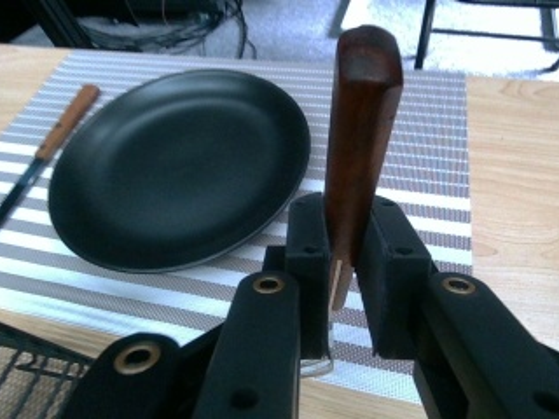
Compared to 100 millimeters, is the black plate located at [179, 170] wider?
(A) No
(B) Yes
B
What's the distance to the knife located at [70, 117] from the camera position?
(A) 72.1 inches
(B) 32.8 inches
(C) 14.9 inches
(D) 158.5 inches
C
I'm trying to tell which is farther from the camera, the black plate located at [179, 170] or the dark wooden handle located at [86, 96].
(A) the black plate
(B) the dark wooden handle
B
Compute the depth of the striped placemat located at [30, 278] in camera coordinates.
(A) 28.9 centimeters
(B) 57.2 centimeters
A
